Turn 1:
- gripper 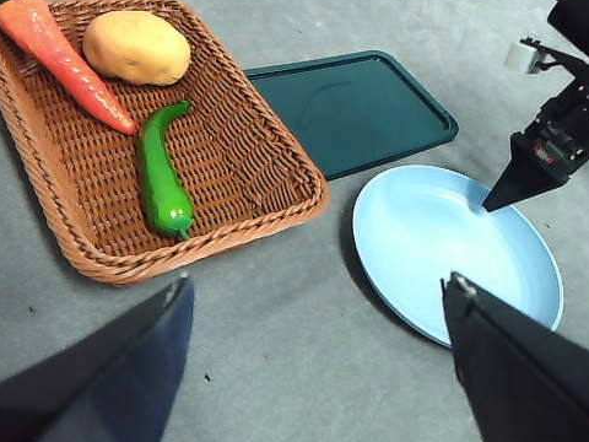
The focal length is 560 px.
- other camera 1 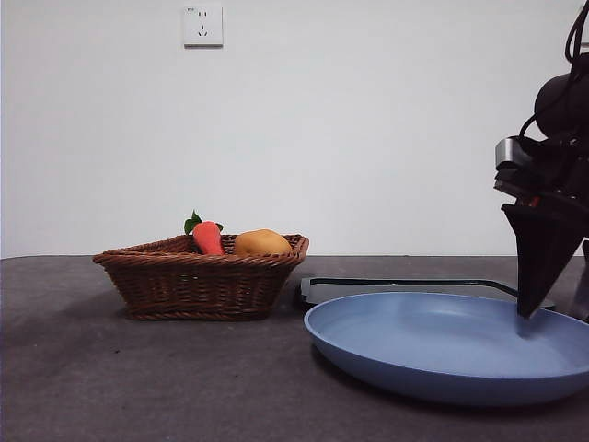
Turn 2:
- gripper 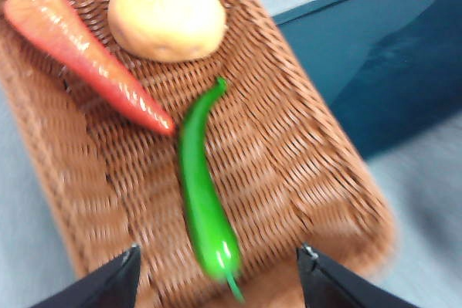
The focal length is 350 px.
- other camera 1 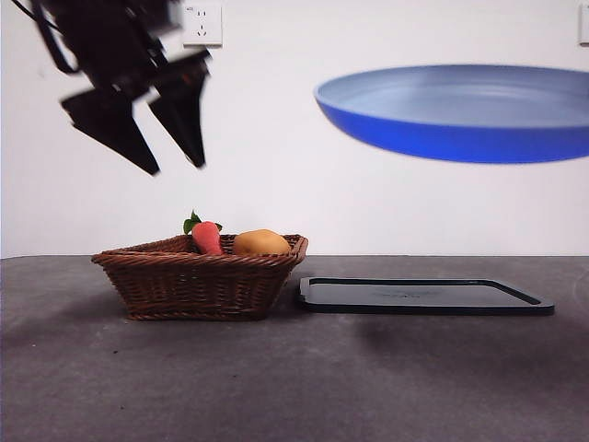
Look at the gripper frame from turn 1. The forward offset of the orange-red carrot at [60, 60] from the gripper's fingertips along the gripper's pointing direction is 34.2 centimeters.
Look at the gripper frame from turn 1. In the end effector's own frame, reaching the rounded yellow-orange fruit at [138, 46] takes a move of 15.8 centimeters to the left, 1.1 centimeters up and 38.0 centimeters forward.
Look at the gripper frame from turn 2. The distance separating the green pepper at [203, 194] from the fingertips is 11.6 centimeters.
